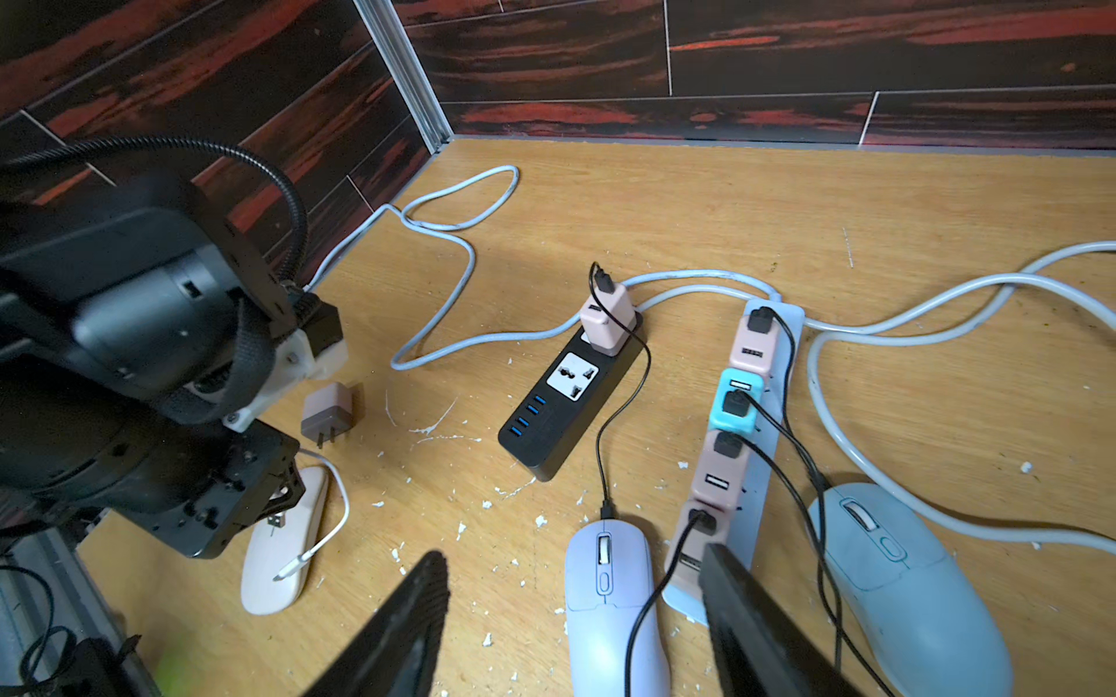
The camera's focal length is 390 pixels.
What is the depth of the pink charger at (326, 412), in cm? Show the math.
Physical size: about 4.9 cm
Edges: (316, 391), (338, 435)
Size in pixels = sqrt((338 - 316)^2 + (435 - 391)^2) = 49 px
Depth = focal length * physical size / size in pixels = 390 * 4.9 / 49 = 39.0 cm
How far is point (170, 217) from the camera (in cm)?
14.0
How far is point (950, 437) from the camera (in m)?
0.27
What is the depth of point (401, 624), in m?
0.07
